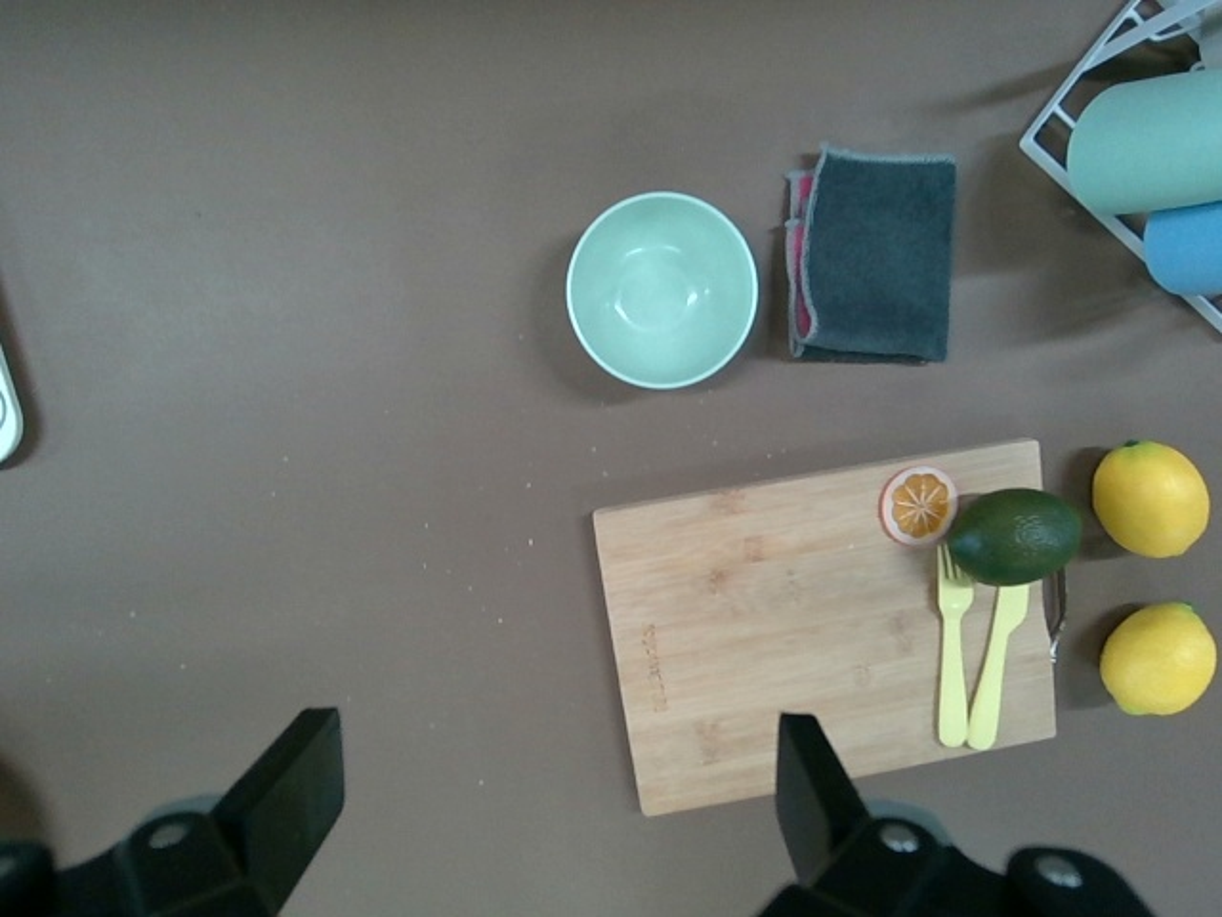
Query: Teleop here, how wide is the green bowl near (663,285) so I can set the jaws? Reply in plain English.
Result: 11.8 cm or so.
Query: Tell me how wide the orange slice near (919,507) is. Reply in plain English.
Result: 5.7 cm
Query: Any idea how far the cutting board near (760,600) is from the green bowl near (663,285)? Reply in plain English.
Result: I'd say 23.4 cm.
